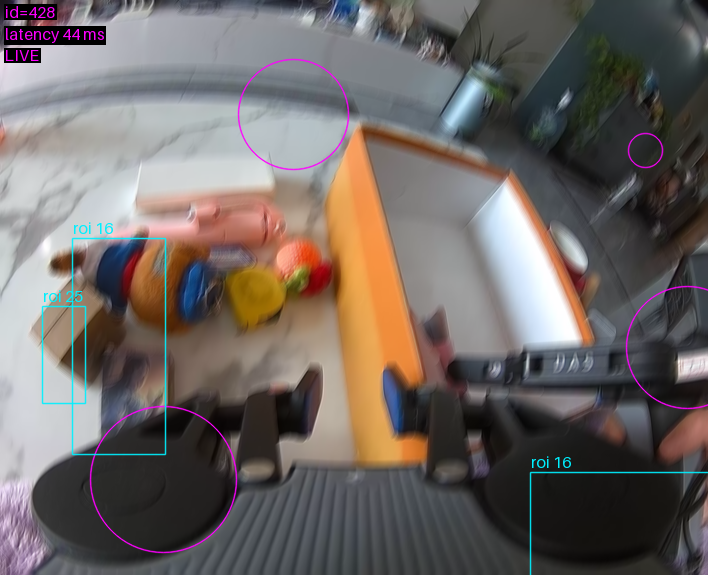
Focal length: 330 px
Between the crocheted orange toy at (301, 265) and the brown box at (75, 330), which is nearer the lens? The brown box
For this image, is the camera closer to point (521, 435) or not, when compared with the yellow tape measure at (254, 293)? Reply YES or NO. YES
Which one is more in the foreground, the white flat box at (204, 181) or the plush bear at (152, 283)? The plush bear
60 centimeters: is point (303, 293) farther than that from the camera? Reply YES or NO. NO
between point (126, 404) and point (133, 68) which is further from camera Point (133, 68)
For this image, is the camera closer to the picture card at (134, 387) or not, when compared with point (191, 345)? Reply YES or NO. YES
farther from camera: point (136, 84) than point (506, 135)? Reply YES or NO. NO
